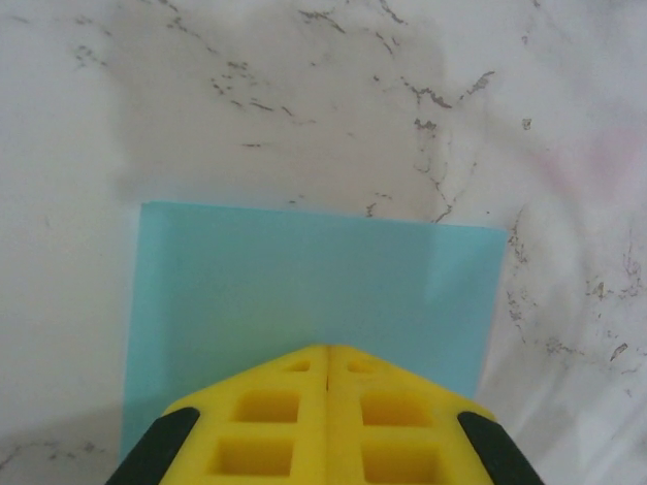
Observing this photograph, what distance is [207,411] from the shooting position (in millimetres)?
63

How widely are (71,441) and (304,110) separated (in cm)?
7.2

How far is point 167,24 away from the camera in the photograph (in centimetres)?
6.4

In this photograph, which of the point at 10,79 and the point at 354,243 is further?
the point at 354,243

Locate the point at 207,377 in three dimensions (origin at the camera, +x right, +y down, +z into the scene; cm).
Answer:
(-2.2, 2.6, 7.8)

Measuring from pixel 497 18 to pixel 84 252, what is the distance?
0.351 ft

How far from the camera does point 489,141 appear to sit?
108 mm

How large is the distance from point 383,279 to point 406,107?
0.131ft

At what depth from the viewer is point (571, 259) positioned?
0.465 ft

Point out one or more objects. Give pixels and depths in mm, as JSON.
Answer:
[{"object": "flat rectangle", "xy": [315, 285], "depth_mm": 87}]

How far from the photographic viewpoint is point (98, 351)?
6.8 centimetres

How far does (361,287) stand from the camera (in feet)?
0.307

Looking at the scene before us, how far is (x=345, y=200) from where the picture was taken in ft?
0.287

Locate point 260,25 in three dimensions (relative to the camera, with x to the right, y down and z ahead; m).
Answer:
(-0.011, -0.038, 0.071)

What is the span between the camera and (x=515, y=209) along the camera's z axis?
0.120 metres

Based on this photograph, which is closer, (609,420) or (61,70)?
(61,70)

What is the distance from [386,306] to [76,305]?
65 millimetres

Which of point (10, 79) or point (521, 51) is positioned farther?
point (521, 51)
